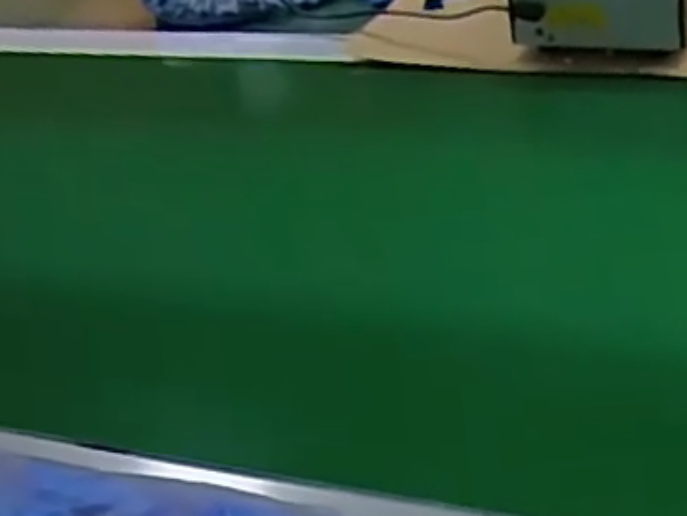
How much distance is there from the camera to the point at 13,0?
145.4cm

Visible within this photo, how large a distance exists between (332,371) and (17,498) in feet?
2.697

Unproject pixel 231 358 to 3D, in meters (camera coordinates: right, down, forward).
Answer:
(-0.121, 0.110, 1.260)

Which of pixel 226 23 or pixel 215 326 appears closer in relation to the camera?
pixel 226 23

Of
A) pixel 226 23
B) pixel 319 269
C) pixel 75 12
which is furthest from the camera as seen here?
pixel 75 12

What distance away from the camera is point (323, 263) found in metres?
1.171

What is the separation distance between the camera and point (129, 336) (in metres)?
1.270

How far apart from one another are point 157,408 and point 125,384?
1.81 inches

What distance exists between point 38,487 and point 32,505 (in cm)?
1.0

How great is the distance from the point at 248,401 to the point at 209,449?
2.83 inches

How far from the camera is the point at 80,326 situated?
1269mm

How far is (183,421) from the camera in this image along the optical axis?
50.14 inches

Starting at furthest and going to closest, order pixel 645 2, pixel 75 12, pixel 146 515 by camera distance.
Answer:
pixel 75 12 → pixel 645 2 → pixel 146 515

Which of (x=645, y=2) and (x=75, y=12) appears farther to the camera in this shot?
(x=75, y=12)

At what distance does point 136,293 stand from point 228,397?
0.496 feet

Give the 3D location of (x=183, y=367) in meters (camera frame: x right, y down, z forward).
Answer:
(-0.171, 0.119, 1.249)

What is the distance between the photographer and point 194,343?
1.261 m

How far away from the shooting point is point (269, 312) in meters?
1.237

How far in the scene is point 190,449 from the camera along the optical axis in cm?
128.7

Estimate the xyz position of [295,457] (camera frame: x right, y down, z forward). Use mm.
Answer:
(-53, 225, 1288)

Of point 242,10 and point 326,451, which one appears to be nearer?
point 242,10

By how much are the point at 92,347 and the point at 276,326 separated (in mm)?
204

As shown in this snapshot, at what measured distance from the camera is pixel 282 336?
4.078 feet
